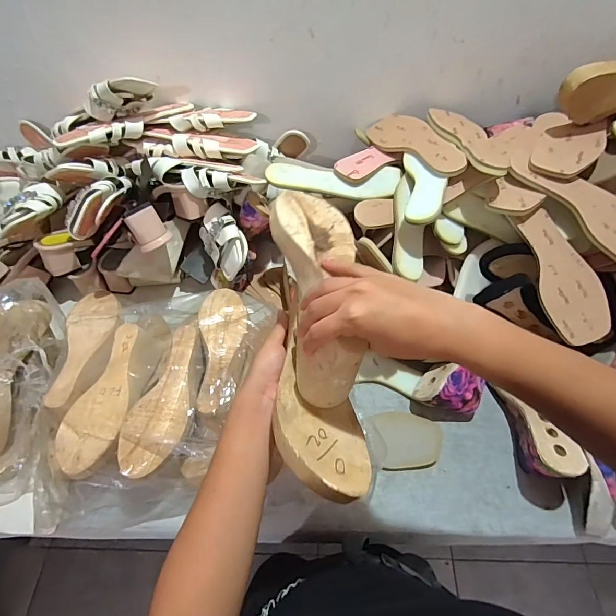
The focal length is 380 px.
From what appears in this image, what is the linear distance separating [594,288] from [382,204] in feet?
1.090

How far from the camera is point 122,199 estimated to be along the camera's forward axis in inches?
26.76

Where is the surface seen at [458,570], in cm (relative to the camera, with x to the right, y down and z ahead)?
(44.9, 78.1, 113.0)

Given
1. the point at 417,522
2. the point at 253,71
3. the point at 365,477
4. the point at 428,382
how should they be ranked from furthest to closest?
1. the point at 253,71
2. the point at 428,382
3. the point at 417,522
4. the point at 365,477

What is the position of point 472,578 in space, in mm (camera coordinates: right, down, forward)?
(486, 800, 1121)

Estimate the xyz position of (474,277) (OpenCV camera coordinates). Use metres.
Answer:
(0.286, -0.051, 0.651)

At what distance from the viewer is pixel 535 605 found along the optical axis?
1129mm

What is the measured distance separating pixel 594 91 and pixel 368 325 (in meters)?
0.529

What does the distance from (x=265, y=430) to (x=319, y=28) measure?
0.639 m

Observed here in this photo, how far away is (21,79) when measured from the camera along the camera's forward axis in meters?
0.733

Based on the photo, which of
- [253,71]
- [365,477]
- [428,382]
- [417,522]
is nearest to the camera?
[365,477]

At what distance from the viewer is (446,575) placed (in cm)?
111.6

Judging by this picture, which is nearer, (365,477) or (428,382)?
(365,477)

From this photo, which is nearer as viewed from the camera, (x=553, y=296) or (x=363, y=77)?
(x=553, y=296)

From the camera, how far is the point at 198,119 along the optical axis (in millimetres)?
662

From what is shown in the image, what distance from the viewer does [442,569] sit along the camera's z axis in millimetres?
1121

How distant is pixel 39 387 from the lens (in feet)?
1.798

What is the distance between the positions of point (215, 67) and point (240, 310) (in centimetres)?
45.7

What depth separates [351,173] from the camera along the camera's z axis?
0.645m

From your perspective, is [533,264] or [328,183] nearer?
[533,264]

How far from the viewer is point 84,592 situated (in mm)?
1147

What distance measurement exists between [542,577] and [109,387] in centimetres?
140.6

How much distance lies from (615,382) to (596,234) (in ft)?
1.227
